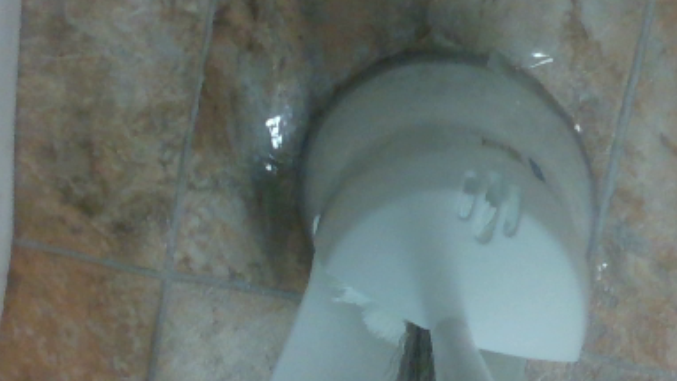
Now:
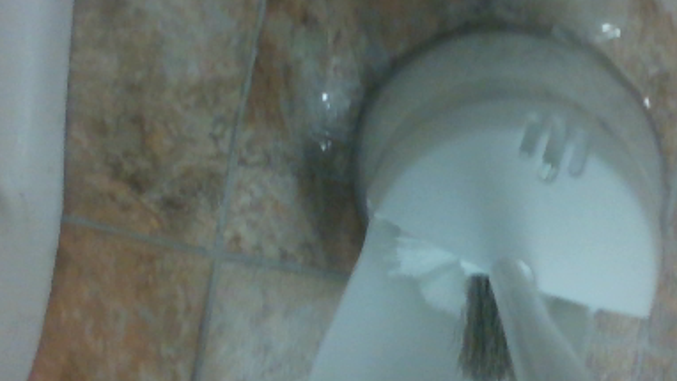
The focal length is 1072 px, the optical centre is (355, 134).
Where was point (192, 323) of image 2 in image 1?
[143, 337]
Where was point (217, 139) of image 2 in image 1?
[165, 164]
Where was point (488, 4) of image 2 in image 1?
[427, 32]
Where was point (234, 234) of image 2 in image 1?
[184, 256]
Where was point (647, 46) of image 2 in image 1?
[578, 74]
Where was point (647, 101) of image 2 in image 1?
[578, 127]
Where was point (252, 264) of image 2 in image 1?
[201, 281]
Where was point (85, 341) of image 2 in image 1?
[39, 356]
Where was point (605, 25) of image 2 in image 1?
[538, 53]
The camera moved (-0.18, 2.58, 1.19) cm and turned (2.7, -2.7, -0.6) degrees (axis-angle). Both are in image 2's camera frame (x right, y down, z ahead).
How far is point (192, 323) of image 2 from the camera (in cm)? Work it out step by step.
In image 1: (143, 337)
Lens distortion: small
With the camera's turn undone = (143, 337) rotated by (-2.7, 2.7, 0.6) degrees = (191, 386)
Parallax in y = 386 − 323 = 63 px
Pixels from centre = 386 − 134 = 252 px
Depth = (focal length × move down − pixels from centre × move ahead) / parallax = (1072 × 2.58 − 252 × 1.19) / 63 = (2765.76 − 299.88) / 63 = 2465.88 / 63 = 39.1 cm
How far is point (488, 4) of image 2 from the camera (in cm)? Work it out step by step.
In image 1: (427, 32)
Lens distortion: small
With the camera's turn undone = (427, 32) rotated by (-2.7, 2.7, 0.6) degrees = (478, 83)
Parallax in y = 83 − 4 = 79 px
Pixels from centre = 83 − 134 = -51 px
Depth = (focal length × move down − pixels from centre × move ahead) / parallax = (1072 × 2.58 − (-51) × 1.19) / 79 = (2765.76 − (-60.69)) / 79 = 2826.45 / 79 = 35.8 cm
